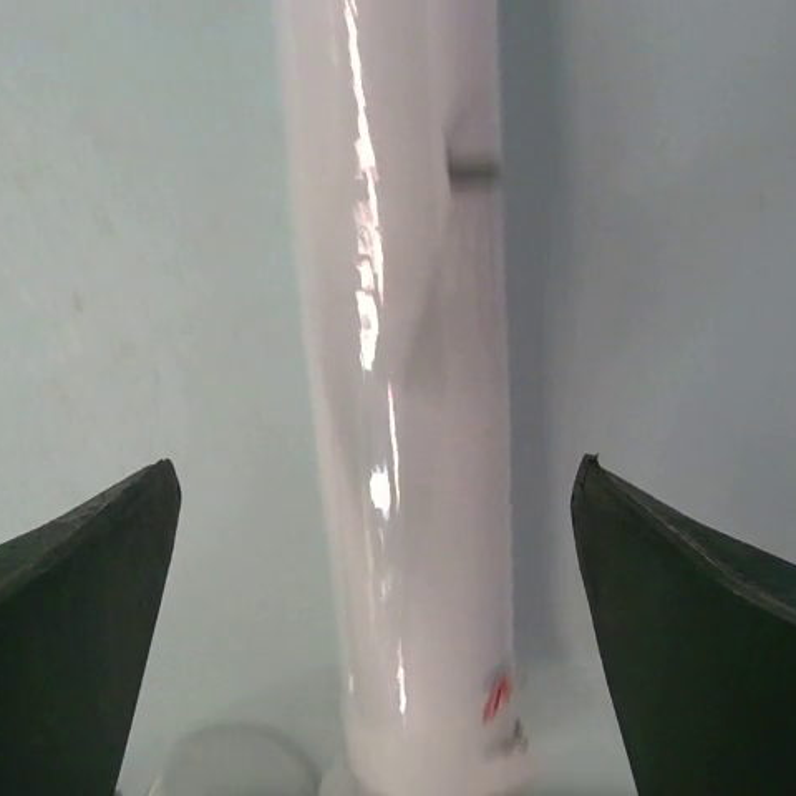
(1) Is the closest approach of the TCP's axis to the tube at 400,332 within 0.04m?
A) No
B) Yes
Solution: B
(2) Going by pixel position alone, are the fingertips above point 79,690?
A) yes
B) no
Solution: A
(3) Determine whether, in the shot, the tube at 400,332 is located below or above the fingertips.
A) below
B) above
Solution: B
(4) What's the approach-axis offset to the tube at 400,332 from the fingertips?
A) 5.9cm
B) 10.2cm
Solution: A
